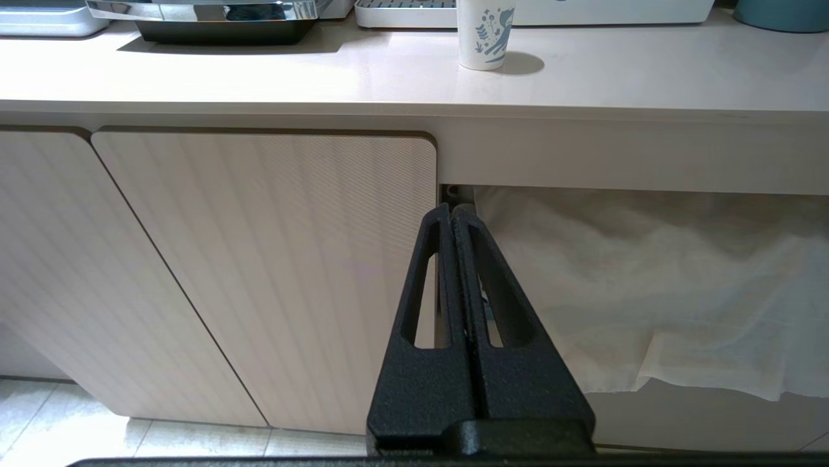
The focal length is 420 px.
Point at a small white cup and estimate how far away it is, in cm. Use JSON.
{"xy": [484, 43], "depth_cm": 45.8}
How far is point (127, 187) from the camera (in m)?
0.53
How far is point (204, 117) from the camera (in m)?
0.46
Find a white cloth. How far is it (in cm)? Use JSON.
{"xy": [675, 279], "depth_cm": 70.4}
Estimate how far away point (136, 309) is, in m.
0.72
